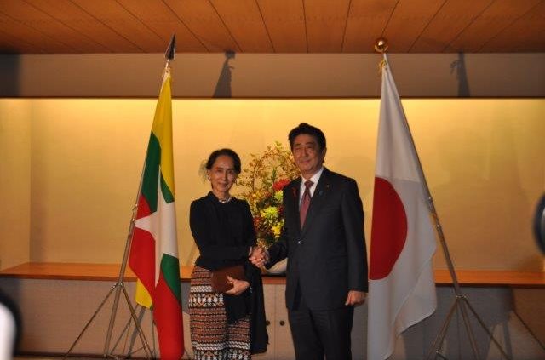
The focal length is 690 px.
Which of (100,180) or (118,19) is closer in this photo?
(118,19)

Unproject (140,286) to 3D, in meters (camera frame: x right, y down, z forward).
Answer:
(-0.78, 0.63, 4.11)

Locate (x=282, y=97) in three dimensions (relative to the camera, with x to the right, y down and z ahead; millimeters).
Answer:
(71, -603, 5047)

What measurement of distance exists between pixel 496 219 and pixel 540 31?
5.57ft

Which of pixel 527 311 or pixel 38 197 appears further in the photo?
pixel 38 197

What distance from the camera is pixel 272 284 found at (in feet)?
15.8

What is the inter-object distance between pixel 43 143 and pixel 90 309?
64.9 inches

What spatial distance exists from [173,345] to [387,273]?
1310mm

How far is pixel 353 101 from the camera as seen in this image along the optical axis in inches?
222

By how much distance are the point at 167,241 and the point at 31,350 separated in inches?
68.5

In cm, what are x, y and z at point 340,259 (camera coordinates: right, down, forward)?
(33, 38, 335)

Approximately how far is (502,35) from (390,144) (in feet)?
4.06

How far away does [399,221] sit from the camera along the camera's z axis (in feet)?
12.5

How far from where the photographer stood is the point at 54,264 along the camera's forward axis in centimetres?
578

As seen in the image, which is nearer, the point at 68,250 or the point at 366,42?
the point at 366,42

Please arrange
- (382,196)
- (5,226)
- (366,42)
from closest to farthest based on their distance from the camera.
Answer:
1. (382,196)
2. (366,42)
3. (5,226)

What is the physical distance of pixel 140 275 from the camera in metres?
4.12

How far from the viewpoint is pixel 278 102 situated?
5.66 meters

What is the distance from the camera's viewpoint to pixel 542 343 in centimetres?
477

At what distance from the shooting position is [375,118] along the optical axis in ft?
18.5

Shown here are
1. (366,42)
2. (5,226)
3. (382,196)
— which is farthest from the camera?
(5,226)

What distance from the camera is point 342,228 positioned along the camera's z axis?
3383mm

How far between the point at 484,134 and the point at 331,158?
4.02 feet
